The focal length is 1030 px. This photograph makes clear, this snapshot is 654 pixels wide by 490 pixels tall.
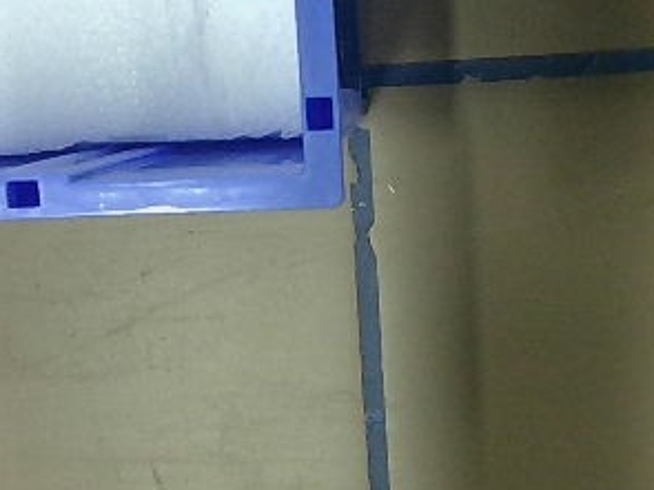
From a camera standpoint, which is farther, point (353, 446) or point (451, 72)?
point (353, 446)

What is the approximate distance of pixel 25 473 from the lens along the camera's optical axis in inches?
19.62

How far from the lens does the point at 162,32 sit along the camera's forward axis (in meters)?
0.428

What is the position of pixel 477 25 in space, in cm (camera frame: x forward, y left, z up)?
(45.0, -6.6, 9.6)

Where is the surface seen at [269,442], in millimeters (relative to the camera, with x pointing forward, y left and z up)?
(487, 27, -93)

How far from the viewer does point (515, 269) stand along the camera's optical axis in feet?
1.525

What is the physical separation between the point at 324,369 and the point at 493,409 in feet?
0.266

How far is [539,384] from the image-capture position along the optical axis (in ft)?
1.549

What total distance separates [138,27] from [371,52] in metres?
0.100

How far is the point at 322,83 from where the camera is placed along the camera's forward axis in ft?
1.053

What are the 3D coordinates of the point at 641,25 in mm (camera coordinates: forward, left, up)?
(444, -138, 96)

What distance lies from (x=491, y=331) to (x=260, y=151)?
13.8 cm

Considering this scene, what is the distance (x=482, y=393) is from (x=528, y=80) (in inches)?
5.70

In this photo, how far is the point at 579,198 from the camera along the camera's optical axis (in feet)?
1.501

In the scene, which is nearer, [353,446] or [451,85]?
[451,85]

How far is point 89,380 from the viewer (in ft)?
1.603

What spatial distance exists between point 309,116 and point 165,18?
0.432ft

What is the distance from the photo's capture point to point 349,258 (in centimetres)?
47.0

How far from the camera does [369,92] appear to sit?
1.502 ft

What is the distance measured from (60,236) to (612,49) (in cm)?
26.2
